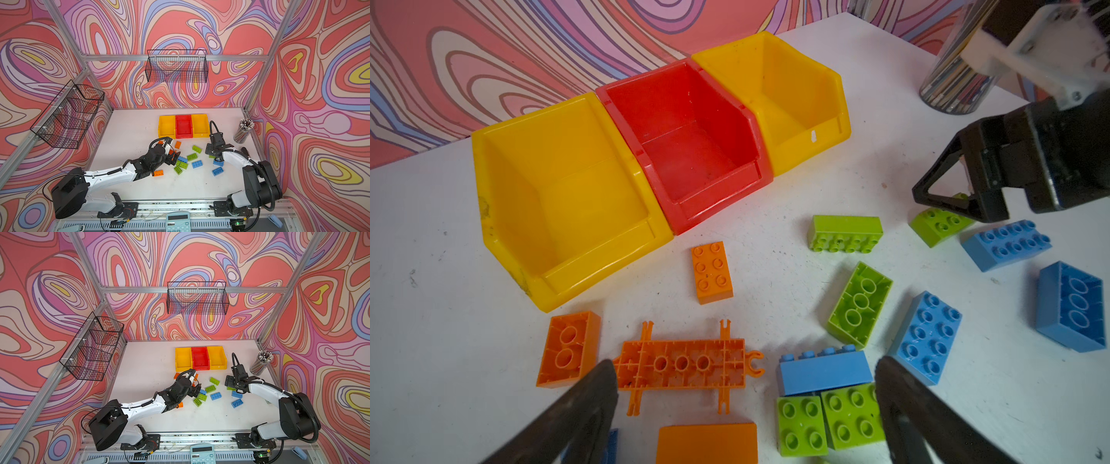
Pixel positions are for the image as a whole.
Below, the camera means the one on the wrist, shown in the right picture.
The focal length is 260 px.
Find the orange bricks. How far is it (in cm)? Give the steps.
Location: (711, 271)
Edges: (705, 245), (716, 300)
Apparent size = sqrt((716 - 705)^2 + (300 - 245)^2) = 56 px
Physical size ≈ 5.1 cm
Distance = focal length * physical size / apparent size = 260 * 5.1 / 56 = 23.7 cm
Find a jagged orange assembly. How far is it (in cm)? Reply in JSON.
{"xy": [681, 364], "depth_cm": 20.2}
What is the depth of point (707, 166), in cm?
33.2
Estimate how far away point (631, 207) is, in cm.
29.9
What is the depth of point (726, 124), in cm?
30.1
